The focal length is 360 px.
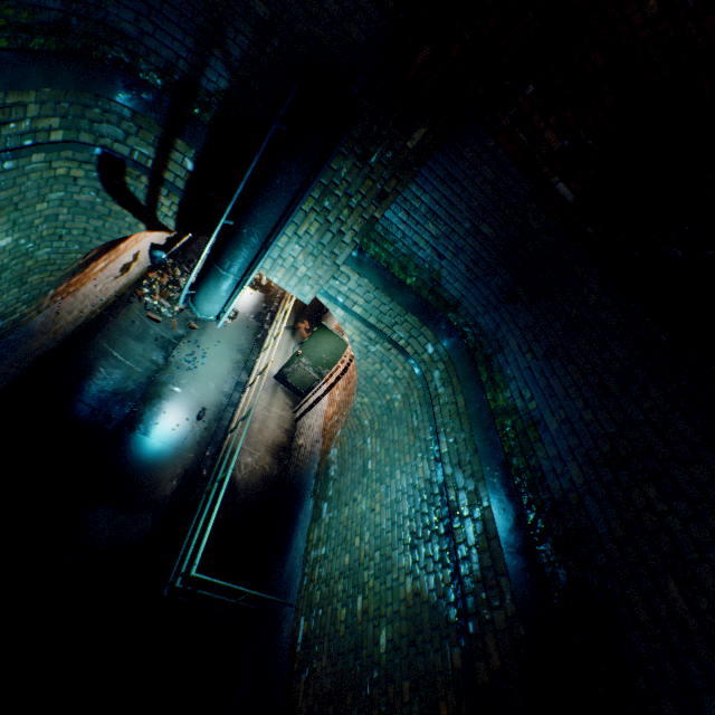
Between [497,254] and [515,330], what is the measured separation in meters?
0.90

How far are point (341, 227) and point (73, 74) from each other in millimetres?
2453

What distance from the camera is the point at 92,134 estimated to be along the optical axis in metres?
3.29

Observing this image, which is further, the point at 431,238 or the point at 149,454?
the point at 149,454

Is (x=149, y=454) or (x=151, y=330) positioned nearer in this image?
(x=149, y=454)

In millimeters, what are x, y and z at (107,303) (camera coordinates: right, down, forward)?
(-5061, -1098, 7246)

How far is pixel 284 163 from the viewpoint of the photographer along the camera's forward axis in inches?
122

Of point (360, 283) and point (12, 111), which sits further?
point (360, 283)

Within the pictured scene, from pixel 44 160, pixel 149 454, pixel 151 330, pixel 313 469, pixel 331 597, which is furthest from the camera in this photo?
pixel 151 330

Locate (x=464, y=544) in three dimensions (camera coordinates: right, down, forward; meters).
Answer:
(0.94, 1.65, 3.15)

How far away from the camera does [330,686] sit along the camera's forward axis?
3514mm

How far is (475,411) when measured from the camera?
386 cm

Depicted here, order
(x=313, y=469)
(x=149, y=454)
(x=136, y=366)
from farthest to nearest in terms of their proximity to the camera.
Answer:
(x=136, y=366) → (x=149, y=454) → (x=313, y=469)

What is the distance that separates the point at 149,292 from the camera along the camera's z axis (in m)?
8.55

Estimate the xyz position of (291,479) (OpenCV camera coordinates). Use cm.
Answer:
(-129, 237, 693)

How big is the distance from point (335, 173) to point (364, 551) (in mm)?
4134

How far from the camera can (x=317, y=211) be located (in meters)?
3.82

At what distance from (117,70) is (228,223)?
1.42 m

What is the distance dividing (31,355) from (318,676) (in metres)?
5.81

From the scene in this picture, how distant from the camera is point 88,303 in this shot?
6.22 m

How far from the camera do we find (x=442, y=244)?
13.4 ft

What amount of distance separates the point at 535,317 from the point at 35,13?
4.62m

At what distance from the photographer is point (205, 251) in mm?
3594
